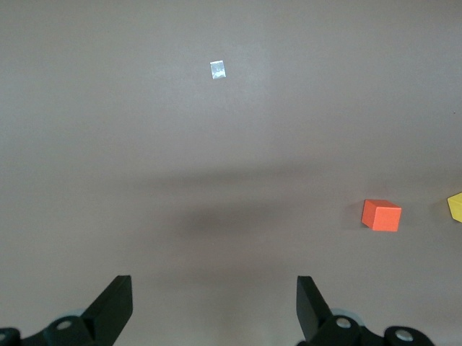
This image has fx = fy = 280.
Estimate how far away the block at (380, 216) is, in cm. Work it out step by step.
Real size ~ 6.3 cm
Edge pixels: (380, 230), (382, 199)
Size in pixels = sqrt((382 - 380)**2 + (230 - 199)**2) = 31 px
Distance from the camera = focal length * real size / size in pixels = 280 * 6.3 / 31 = 56.9 cm
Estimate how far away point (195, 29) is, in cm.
49.8
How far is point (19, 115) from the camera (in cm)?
51.9
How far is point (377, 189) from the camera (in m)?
0.571
